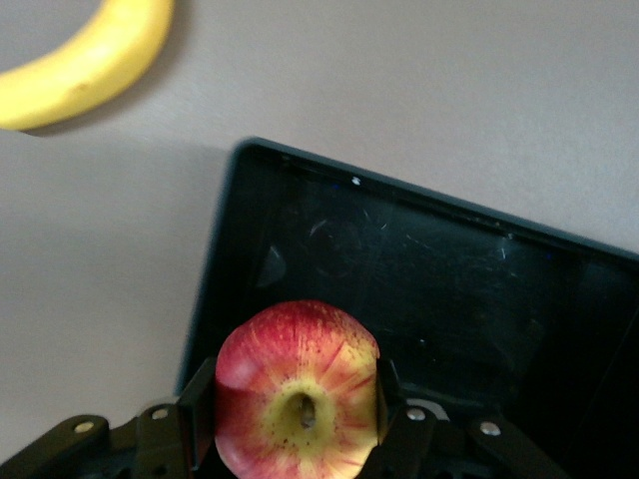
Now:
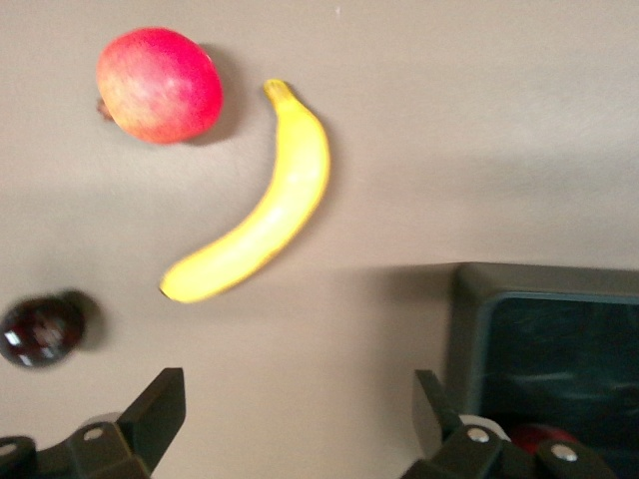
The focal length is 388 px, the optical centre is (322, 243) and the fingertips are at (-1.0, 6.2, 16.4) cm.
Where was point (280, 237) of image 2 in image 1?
[93, 72]
